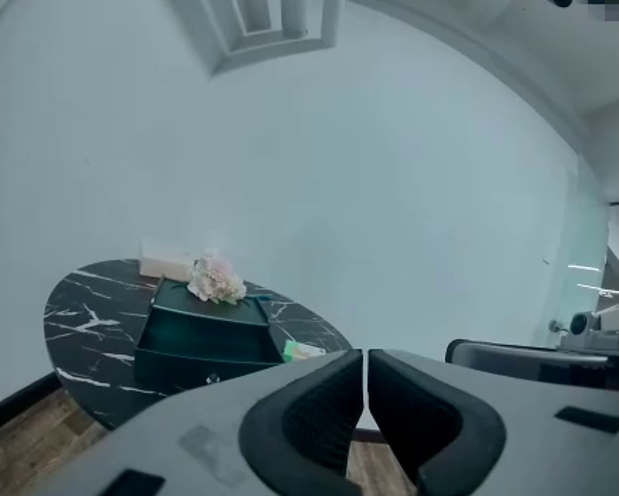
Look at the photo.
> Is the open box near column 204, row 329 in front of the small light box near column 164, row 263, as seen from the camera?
yes
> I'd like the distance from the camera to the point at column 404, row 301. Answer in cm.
Roughly 92.9 cm from the viewpoint.
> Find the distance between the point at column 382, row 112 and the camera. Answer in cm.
92.3 cm or so.
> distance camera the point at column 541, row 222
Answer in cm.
88.3 cm, roughly.
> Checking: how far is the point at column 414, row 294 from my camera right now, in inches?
36.5 in or so.
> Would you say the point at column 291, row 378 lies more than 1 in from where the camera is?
yes
